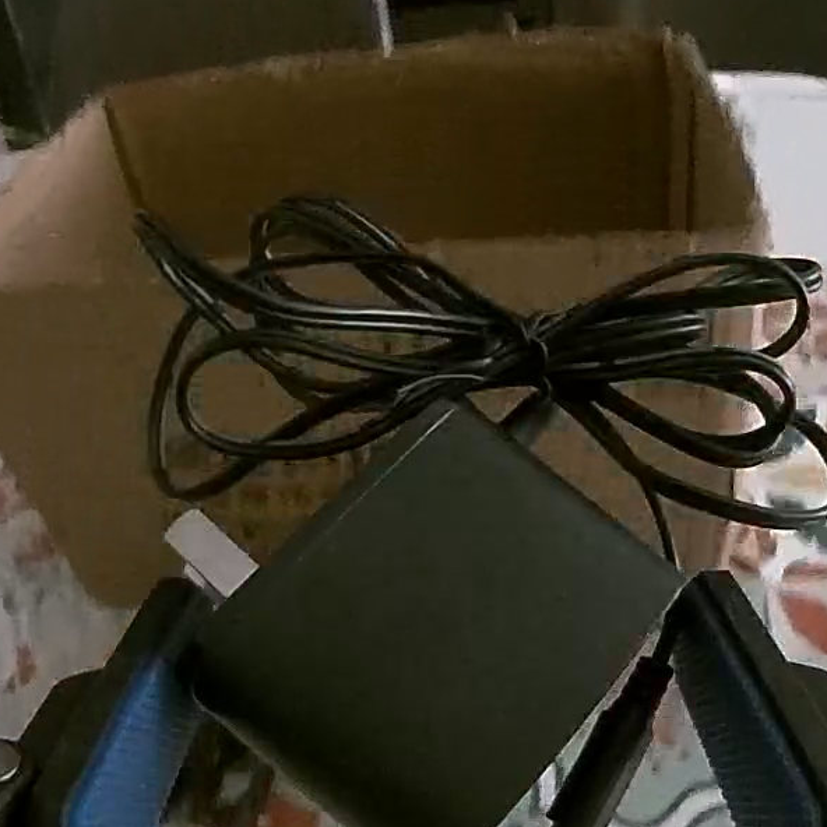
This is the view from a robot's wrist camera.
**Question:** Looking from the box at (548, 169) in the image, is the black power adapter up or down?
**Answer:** Down.

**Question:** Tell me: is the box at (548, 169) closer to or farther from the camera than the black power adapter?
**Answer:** Farther.

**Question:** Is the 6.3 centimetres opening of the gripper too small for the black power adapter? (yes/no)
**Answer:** No.

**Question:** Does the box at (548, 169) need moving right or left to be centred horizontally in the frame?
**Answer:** Left.

